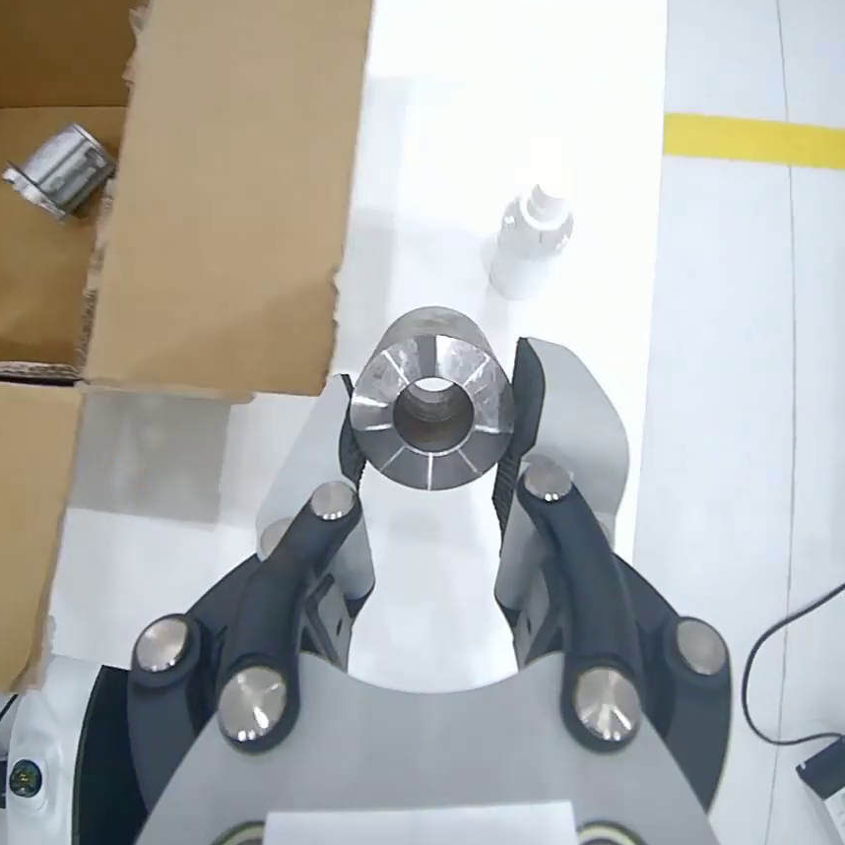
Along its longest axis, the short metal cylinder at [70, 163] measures 62 millimeters.
